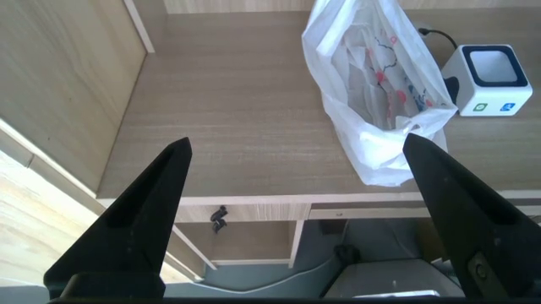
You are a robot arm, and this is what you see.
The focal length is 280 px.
1. Estimate, in the real 3D scene, the distance from the point at x=330, y=37 to the point at x=85, y=260. Reply in plain English.
The vector from the point at x=330, y=37 to the point at x=85, y=260 has a length of 21.5 inches.
2. What depth would a depth sensor at the camera report for the point at x=196, y=287? Reply in plain English.
The point at x=196, y=287 is at a depth of 39.0 inches.
3. Give the depth of the point at x=236, y=282 relative to the camera. Reply in plain English.
Looking through the camera, the point at x=236, y=282 is about 39.2 inches away.
4. Say the depth of the point at x=85, y=260. Reply in plain English.
The camera is separated from the point at x=85, y=260 by 2.8 inches.
5. Determine the distance from the point at x=114, y=46 to the point at x=196, y=287. Reply in plain English.
distance from the point at x=114, y=46 to the point at x=196, y=287 is roughly 32.5 inches
6. What's the camera depth reading for the point at x=175, y=94? Reply in plain English.
The camera is separated from the point at x=175, y=94 by 20.2 inches.
7. How much distance separates the camera from the point at x=259, y=131? Reply in plain English.
Seen from the camera, the point at x=259, y=131 lies at a depth of 18.3 inches.
8. Please tell me the depth of the point at x=114, y=46 as seen from the camera. Reply in plain English.
In camera coordinates, the point at x=114, y=46 has a depth of 18.1 inches.
